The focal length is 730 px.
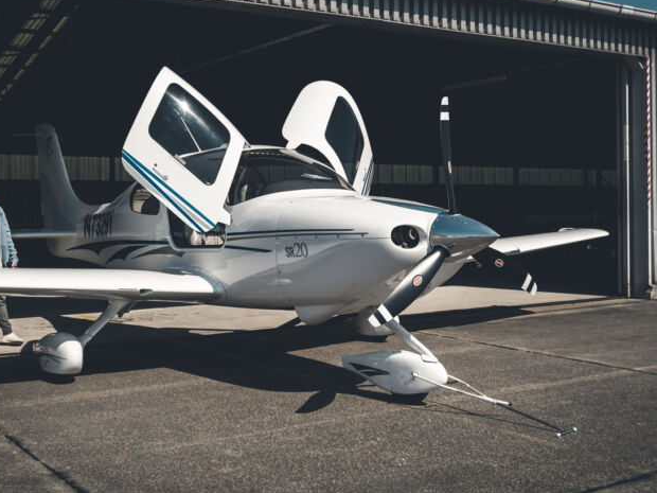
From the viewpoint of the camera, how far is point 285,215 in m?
6.32

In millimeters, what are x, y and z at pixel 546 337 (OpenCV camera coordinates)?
(2507, 1054, 8749)

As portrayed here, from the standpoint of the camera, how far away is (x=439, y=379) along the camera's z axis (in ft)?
18.1

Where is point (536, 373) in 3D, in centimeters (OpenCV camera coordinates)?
(184, 113, 672)

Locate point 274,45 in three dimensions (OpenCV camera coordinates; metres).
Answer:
(-1.09, -4.07, 14.54)

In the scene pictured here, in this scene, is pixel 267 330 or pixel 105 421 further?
pixel 267 330

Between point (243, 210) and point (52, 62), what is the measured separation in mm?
12268

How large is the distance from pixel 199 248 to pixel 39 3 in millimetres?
7612

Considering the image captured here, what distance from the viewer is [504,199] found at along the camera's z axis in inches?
1479

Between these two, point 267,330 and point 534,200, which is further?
point 534,200

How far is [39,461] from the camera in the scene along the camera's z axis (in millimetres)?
4129

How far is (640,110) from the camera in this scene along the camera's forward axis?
12750 mm

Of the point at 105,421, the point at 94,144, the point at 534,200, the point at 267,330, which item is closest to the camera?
the point at 105,421

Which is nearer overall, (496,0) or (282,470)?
(282,470)

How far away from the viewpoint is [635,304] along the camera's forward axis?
39.0ft

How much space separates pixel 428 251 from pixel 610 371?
2329mm

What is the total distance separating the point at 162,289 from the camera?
6259mm

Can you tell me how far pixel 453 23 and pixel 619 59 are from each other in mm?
3800

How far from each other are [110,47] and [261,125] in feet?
32.0

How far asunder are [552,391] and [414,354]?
1.20 metres

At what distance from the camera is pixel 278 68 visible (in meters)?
17.0

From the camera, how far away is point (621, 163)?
12.8 m

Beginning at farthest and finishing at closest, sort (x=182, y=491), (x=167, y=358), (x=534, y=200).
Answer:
(x=534, y=200), (x=167, y=358), (x=182, y=491)
